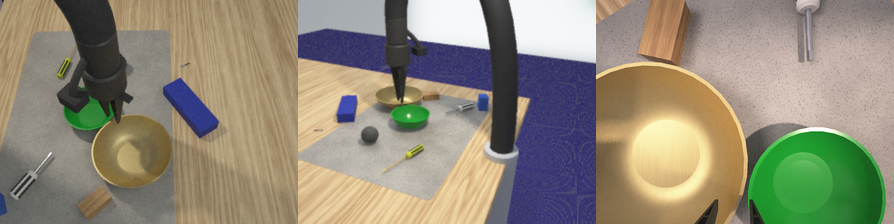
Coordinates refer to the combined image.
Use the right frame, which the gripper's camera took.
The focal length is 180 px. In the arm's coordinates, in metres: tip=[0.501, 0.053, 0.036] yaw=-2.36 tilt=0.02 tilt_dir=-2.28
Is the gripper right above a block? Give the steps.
Block: pixel (665, 31)
Spot straight below the gripper: (734, 199)
Offset right in the picture ≈ -0.066 m
Offset up in the picture ≈ 0.150 m
Picture right, in the arm's axes = (cos(yaw), sin(yaw)) = (cos(-2.36), sin(-2.36)) = (-0.710, -0.704)
Picture up, in the arm's axes = (-sin(yaw), cos(yaw)) = (0.704, -0.710)
Move = offset right * picture right + offset up * picture up = -0.066 * (-0.710, -0.704) + 0.150 * (0.704, -0.710) = (0.152, -0.060) m
Target = tip + move = (0.501, 0.053) + (0.152, -0.060) = (0.653, -0.007) m
Distance to move = sqrt(0.152^2 + (-0.060)^2) = 0.163 m
Lined up (within 0.02 m)? 0.163 >= 0.02, so no
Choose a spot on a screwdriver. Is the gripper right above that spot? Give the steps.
Screwdriver: pixel (807, 10)
Spot straight below the gripper: (734, 199)
Offset right in the picture ≈ 0.075 m
Offset up in the picture ≈ 0.176 m
Picture right, in the arm's axes = (cos(yaw), sin(yaw)) = (cos(-2.36), sin(-2.36)) = (-0.710, -0.704)
Picture up, in the arm's axes = (-sin(yaw), cos(yaw)) = (0.704, -0.710)
Move = offset right * picture right + offset up * picture up = 0.075 * (-0.710, -0.704) + 0.176 * (0.704, -0.710) = (0.071, -0.178) m
Target = tip + move = (0.501, 0.053) + (0.071, -0.178) = (0.572, -0.125) m
Distance to move = sqrt(0.071^2 + (-0.178)^2) = 0.192 m
Lined up (within 0.02 m)? 0.192 >= 0.02, so no
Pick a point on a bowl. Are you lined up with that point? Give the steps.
Bowl: pixel (665, 147)
Spot straight below the gripper: (734, 199)
Offset right in the picture ≈ -0.073 m
Offset up in the picture ≈ 0.037 m
Picture right, in the arm's axes = (cos(yaw), sin(yaw)) = (cos(-2.36), sin(-2.36)) = (-0.710, -0.704)
Picture up, in the arm's axes = (-sin(yaw), cos(yaw)) = (0.704, -0.710)
Move = offset right * picture right + offset up * picture up = -0.073 * (-0.710, -0.704) + 0.037 * (0.704, -0.710) = (0.078, 0.025) m
Target = tip + move = (0.501, 0.053) + (0.078, 0.025) = (0.579, 0.078) m
Distance to move = sqrt(0.078^2 + 0.025^2) = 0.082 m
Lined up (within 0.02 m)? 0.082 >= 0.02, so no
